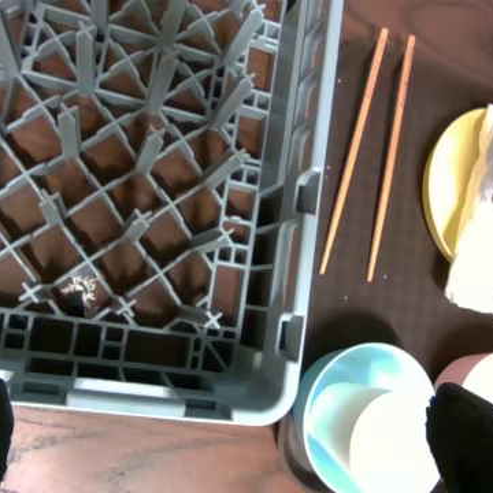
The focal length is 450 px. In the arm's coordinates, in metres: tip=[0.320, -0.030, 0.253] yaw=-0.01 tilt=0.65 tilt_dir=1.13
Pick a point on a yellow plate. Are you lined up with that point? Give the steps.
Yellow plate: pixel (453, 155)
Where the gripper would land if lowered straight down: (118, 332)
Offset right in the image ~ 0.319 m
Offset up in the image ~ 0.171 m
Image right, in the arm's axes = (cos(yaw), sin(yaw)) = (cos(-0.01), sin(-0.01)) = (1.000, -0.010)
Image up, in the arm's axes = (-sin(yaw), cos(yaw)) = (0.010, 1.000)
Move = offset right * image right + offset up * image up = 0.319 * (1.000, -0.010) + 0.171 * (0.010, 1.000) = (0.321, 0.168) m
Goal = tip + move = (0.320, -0.030) + (0.321, 0.168) = (0.641, 0.138) m
Distance to move = sqrt(0.321**2 + 0.168**2) = 0.362 m
Lined up (within 0.02 m)? 0.362 >= 0.02, so no
